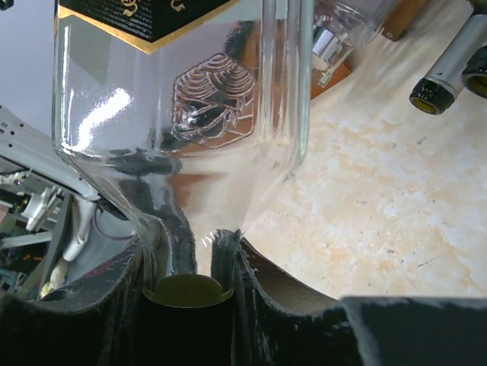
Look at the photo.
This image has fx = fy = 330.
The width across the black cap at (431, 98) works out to 2.7 centimeters.
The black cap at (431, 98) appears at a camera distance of 24.4 centimeters.
